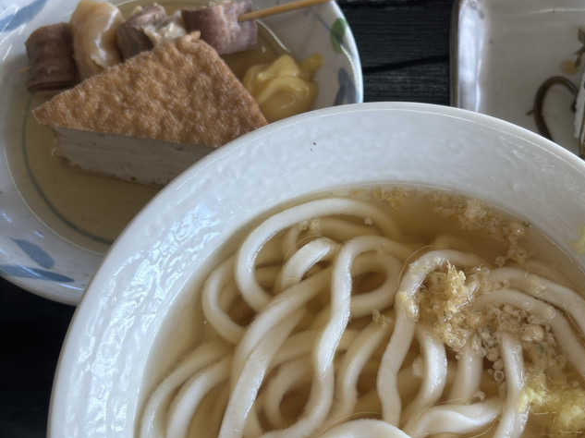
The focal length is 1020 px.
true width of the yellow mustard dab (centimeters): 3.1
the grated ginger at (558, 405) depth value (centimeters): 34.2
